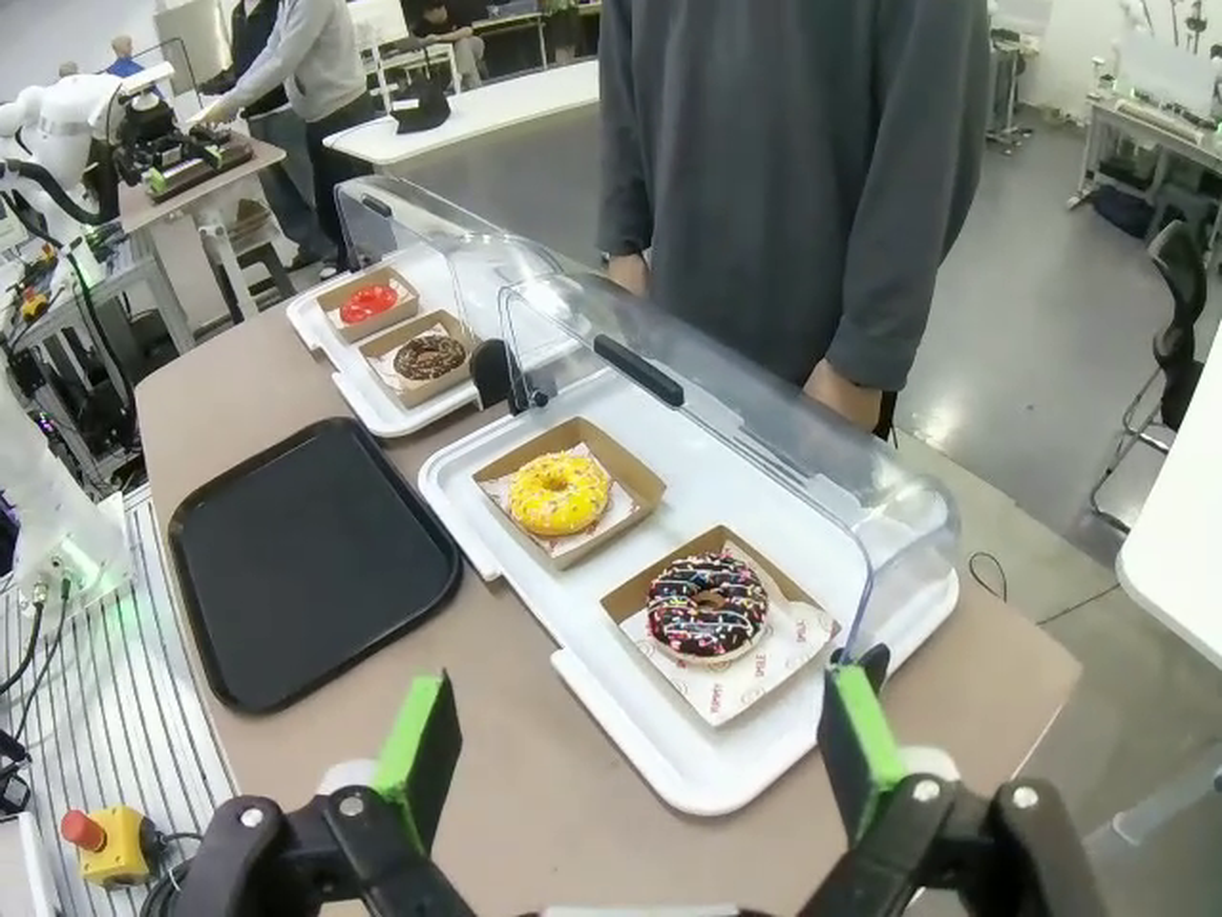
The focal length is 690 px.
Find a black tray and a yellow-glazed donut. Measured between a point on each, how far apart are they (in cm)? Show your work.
Black tray: pixel (306, 558), depth ≈ 63.6 cm
Yellow-glazed donut: pixel (558, 493), depth ≈ 60.5 cm
Offset in the image plane ≈ 26.5 cm
Depth offset = 63.6 - 60.5 = 3.1 cm
Distance = √(offset in the image plane² + depth offset²) = √(26.5² + 3.1²) = 26.7 cm
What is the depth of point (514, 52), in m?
4.259
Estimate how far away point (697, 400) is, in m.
0.455
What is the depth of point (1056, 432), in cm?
182.0
